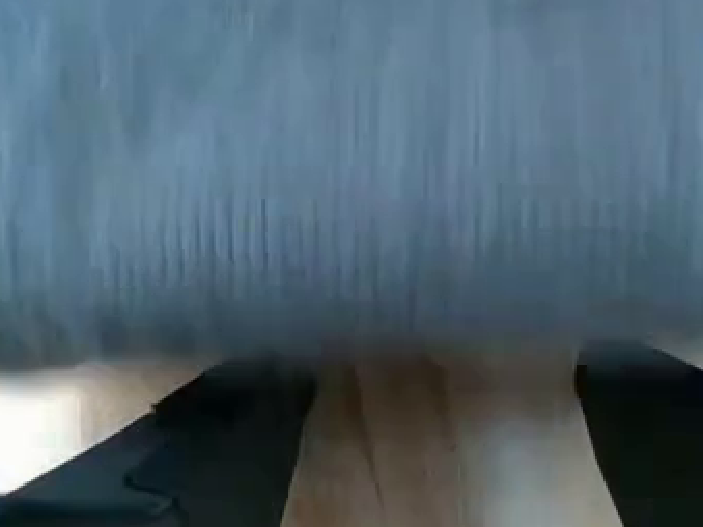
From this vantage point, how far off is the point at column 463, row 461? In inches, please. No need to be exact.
4 in.
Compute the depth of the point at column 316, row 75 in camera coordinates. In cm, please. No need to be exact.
6 cm.
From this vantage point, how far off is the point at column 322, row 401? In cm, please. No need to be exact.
10 cm.
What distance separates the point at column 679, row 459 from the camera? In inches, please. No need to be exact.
3 in.
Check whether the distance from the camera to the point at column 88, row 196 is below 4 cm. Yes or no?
No.
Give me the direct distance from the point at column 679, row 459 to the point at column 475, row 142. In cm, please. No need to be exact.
4 cm.
